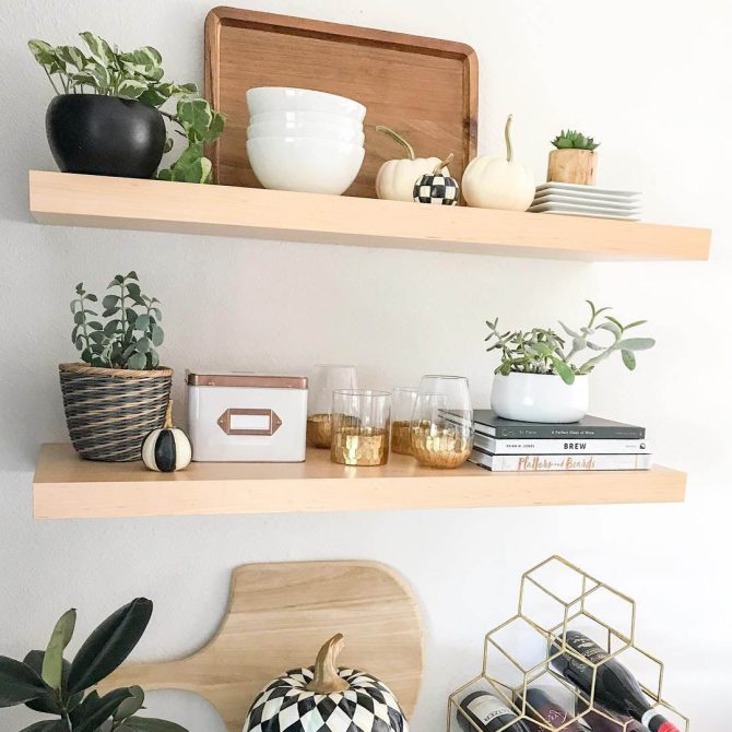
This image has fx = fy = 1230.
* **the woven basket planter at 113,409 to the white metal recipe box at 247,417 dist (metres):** 0.18
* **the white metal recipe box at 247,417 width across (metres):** 0.16
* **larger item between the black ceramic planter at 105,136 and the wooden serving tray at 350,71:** wooden serving tray
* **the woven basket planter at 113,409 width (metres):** 0.14
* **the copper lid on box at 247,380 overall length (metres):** 0.16
